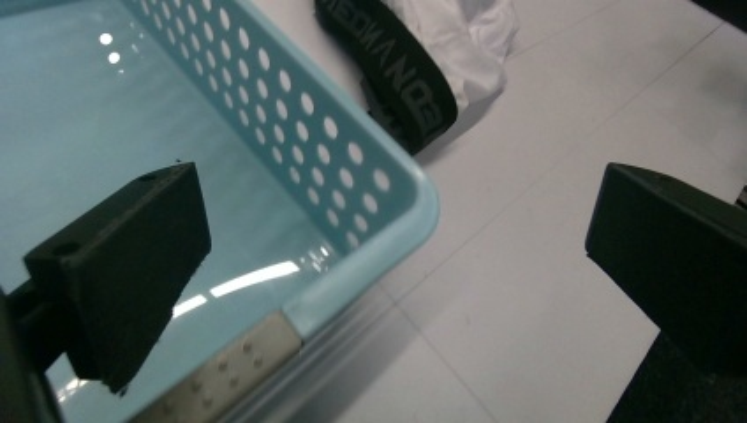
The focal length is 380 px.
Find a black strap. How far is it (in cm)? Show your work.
Pixel: (406, 80)
Opposite edges: (365, 77), (420, 45)
Size in the image = √((420 − 365)² + (77 − 45)²) = 64 px
Physical size ≈ 3.8 cm
Depth = focal length × physical size ÷ size in the image = 380 × 3.8 ÷ 64 = 22.6 cm
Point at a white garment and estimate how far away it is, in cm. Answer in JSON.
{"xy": [462, 30], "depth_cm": 25.0}
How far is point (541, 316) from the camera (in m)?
0.207
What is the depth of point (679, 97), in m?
0.353
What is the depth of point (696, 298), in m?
0.065
